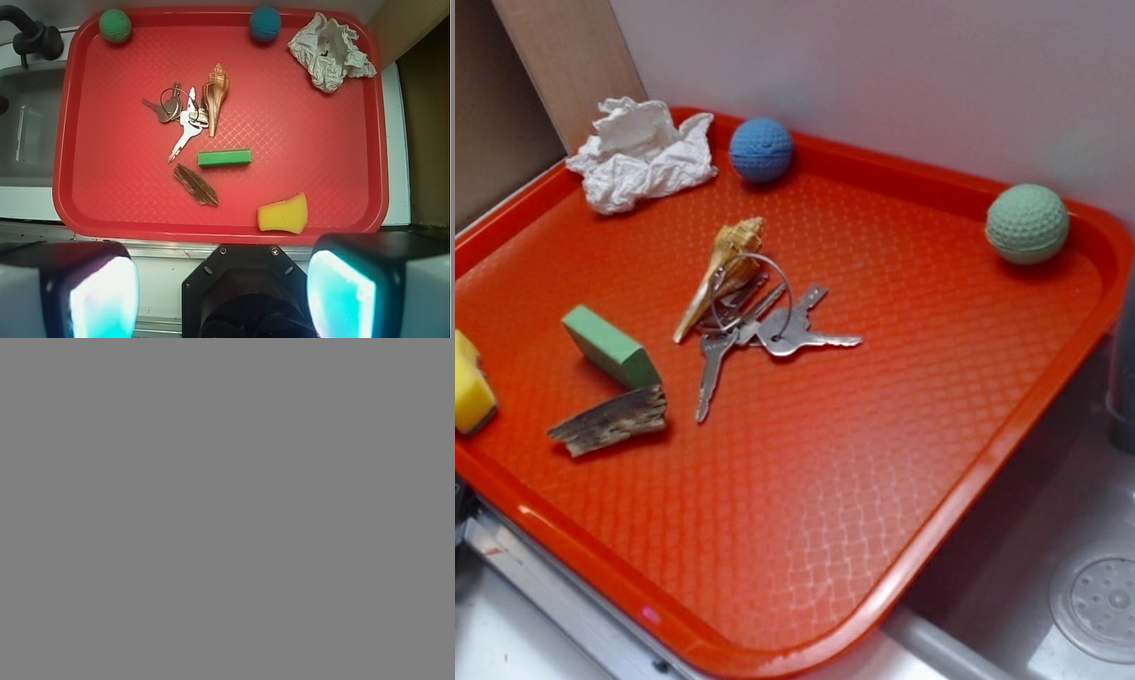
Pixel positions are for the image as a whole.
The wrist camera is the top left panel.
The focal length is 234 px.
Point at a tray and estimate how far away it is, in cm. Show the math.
Pixel: (317, 140)
Edge pixels: (59, 121), (385, 129)
Apparent span = sqrt((385 - 59)**2 + (129 - 121)**2) = 326 px
Actual span ~ 41.9 cm
Distance = focal length * actual span / apparent span = 234 * 41.9 / 326 = 30.1 cm
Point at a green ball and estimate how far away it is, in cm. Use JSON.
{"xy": [115, 25], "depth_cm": 28.6}
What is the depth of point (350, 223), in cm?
28.4
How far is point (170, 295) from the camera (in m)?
0.29
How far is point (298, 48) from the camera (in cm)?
29.8
